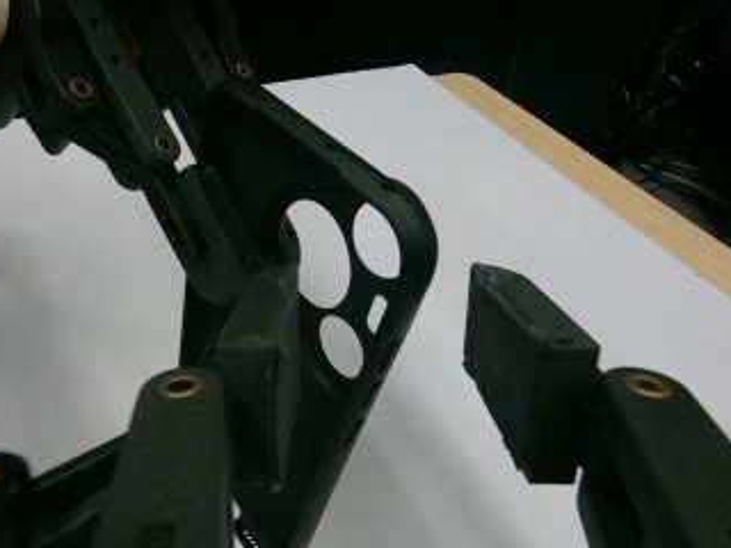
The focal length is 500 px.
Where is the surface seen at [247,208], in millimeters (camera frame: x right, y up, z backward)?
(-34, 19, -142)

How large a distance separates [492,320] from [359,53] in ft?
5.167

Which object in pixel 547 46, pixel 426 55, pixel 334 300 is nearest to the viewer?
pixel 334 300

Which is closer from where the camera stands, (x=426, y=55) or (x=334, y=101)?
(x=334, y=101)

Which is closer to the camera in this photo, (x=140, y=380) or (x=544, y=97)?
(x=140, y=380)

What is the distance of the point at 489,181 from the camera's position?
46.3 cm

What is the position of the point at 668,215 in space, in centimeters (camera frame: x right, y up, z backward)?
(29.8, 5.7, -50.1)

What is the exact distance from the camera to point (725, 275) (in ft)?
1.463

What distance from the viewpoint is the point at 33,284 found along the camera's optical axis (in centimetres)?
31.0

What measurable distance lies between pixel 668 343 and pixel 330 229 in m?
0.253

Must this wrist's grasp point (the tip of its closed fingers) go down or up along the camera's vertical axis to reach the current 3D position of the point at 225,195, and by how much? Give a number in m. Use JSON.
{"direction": "up", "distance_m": 0.031}

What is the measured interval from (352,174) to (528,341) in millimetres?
55

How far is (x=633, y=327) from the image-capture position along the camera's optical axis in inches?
14.06

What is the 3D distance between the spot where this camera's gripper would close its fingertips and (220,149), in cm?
6.8

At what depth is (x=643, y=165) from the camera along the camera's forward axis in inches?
71.64

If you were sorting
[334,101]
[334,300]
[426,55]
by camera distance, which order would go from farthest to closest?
[426,55] > [334,101] > [334,300]

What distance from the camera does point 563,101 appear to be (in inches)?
60.64

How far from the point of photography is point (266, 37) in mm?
1289

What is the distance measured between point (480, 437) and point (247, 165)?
21.3 centimetres

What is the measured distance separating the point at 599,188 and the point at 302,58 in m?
1.112

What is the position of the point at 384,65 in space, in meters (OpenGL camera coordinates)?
(0.061, 0.669, -1.590)

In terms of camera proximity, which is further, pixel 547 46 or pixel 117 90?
pixel 547 46

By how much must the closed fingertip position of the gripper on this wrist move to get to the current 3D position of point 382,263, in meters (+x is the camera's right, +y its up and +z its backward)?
(0.009, 0.016, -0.256)

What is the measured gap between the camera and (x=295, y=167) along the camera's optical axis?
0.401ft

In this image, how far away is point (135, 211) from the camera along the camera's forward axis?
0.370 meters

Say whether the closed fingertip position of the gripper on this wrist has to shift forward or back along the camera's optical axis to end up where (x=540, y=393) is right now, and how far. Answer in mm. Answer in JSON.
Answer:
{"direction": "back", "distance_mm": 37}

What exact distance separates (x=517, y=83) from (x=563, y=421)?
5.408 ft
